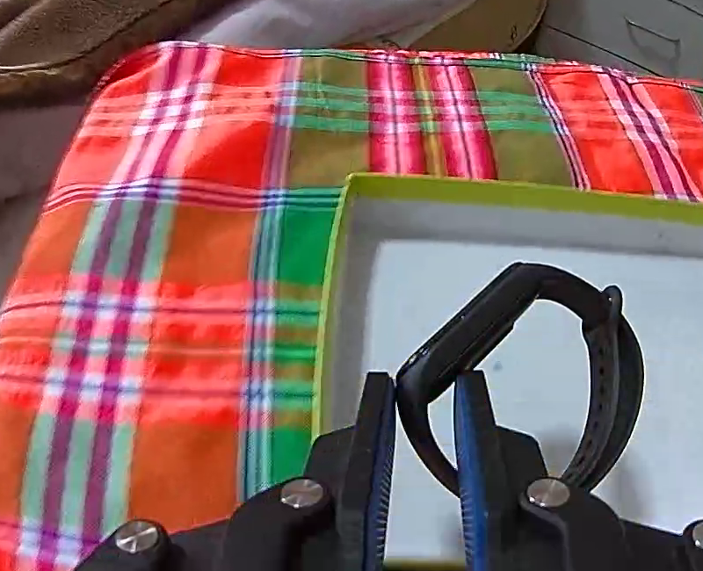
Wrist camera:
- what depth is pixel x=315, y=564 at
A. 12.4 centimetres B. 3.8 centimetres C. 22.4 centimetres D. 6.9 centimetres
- D
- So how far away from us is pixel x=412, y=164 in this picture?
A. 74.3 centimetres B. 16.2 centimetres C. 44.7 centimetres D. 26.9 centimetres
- D
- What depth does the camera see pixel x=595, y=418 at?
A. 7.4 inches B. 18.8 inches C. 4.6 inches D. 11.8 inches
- C
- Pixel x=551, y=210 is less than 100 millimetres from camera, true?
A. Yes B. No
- B
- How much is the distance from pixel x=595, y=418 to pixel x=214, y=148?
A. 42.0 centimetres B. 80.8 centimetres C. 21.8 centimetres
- C
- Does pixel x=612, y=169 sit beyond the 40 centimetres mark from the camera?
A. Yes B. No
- B
